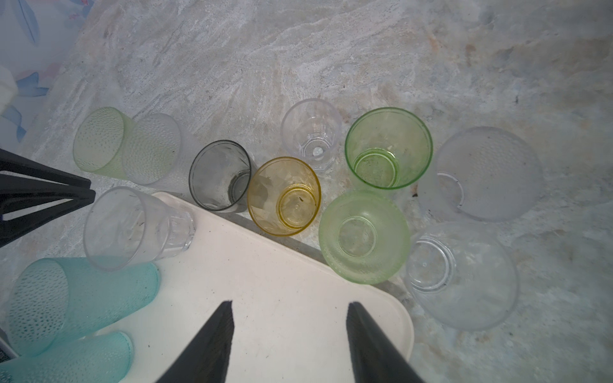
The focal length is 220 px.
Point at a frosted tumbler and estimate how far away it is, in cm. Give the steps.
Position in the image: (67, 299)
Edge pixels: (64, 258), (93, 331)
Size in the image = sqrt((93 - 64)^2 + (331 - 258)^2) = 79 px
Real size ≈ 7.6 cm
Depth = focal length * real size / size in the image = 220 * 7.6 / 79 = 21.2 cm
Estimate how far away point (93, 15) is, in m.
0.48
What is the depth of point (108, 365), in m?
0.26
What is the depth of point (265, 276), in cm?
27.1
